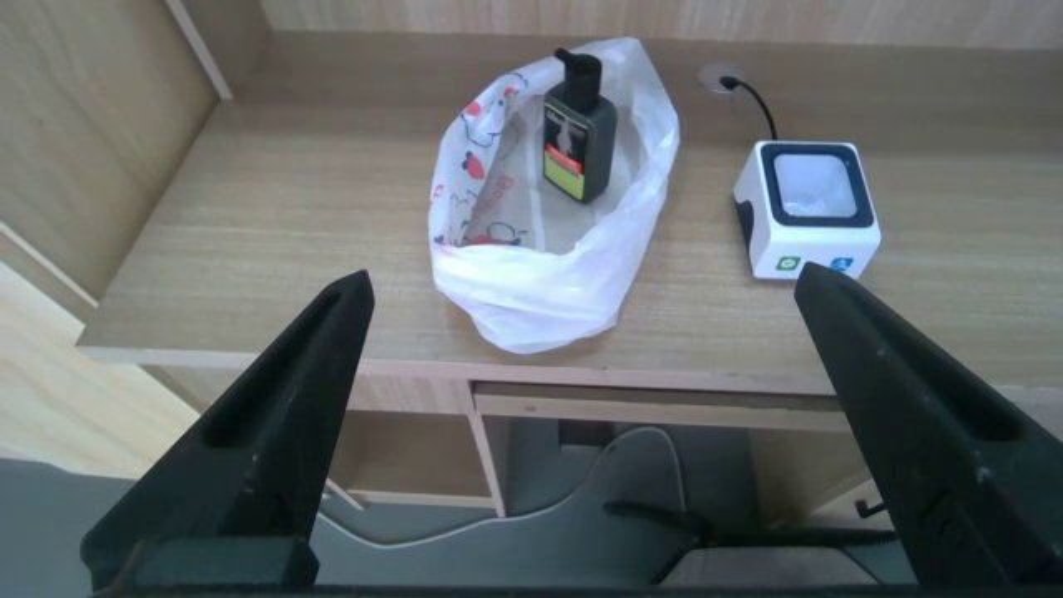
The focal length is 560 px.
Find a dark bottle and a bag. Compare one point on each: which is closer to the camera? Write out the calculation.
Dark bottle: pixel (582, 113), depth ≈ 46.9 cm
Bag: pixel (537, 254), depth ≈ 38.5 cm
Compare the depths: 38.5 < 46.9
Answer: bag
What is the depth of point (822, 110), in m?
0.628
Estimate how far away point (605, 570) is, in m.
1.014
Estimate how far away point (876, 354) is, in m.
0.100
